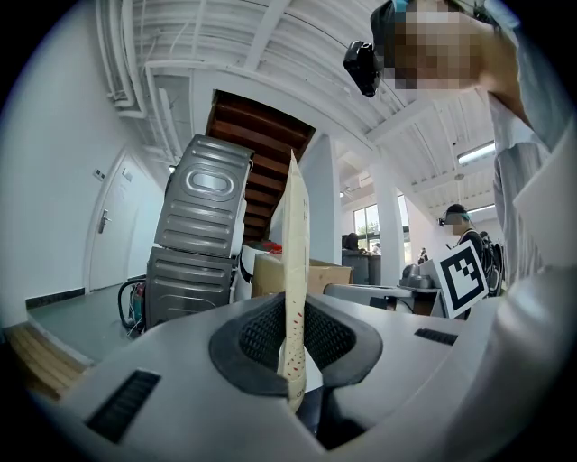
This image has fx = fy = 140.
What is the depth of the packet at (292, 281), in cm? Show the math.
Actual size ≈ 1.6 cm
Edge pixels: (284, 281), (308, 281)
Size in pixels = 308 - 284 = 24 px
Depth = focal length · actual size / size in pixels = 140 · 1.6 / 24 = 9.3 cm
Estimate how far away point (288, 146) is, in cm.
171.9
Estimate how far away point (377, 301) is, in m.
0.12
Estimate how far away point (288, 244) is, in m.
0.10
